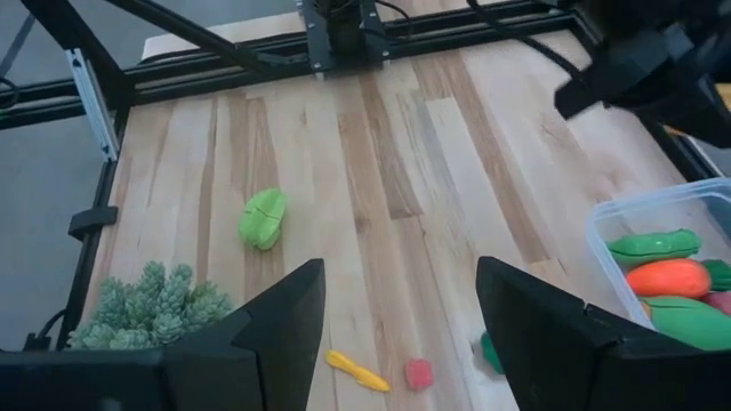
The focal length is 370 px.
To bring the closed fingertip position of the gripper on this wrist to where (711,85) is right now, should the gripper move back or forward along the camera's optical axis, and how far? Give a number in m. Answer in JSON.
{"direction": "forward", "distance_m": 0.111}

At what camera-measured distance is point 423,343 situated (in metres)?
0.37

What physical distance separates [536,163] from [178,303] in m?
0.43

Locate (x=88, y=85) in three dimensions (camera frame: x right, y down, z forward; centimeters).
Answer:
(-38.6, -17.0, 50.9)

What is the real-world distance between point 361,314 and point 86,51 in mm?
510

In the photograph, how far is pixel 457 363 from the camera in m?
0.36

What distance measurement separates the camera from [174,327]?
0.27 metres

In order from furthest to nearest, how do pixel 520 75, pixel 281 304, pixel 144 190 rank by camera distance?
1. pixel 520 75
2. pixel 144 190
3. pixel 281 304

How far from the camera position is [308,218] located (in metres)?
0.46

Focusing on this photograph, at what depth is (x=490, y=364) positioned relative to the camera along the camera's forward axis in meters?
0.36

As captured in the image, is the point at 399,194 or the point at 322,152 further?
the point at 322,152

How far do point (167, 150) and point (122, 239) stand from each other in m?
0.14

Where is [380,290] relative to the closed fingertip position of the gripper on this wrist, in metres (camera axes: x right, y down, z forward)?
(0.004, 0.071, 0.294)

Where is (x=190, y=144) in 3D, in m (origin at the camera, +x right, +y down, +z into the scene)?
(-0.257, -0.092, 0.535)

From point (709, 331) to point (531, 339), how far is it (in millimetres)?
360

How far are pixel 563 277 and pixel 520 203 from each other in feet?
0.32

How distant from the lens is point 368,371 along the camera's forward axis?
0.35 metres

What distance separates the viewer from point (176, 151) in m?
0.53

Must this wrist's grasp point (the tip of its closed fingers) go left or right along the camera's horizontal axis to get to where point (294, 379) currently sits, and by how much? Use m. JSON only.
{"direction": "left", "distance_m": 0.026}

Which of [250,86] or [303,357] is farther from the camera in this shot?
[250,86]

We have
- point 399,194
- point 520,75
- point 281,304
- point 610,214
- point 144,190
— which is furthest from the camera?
point 520,75

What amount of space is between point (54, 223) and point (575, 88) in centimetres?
60.3

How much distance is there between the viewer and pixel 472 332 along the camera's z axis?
0.37m

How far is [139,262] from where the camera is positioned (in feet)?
1.45

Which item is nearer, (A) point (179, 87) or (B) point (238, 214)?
(B) point (238, 214)

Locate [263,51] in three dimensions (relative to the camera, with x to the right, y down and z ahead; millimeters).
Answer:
(-171, -257, 609)

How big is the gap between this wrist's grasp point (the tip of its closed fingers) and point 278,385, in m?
0.05
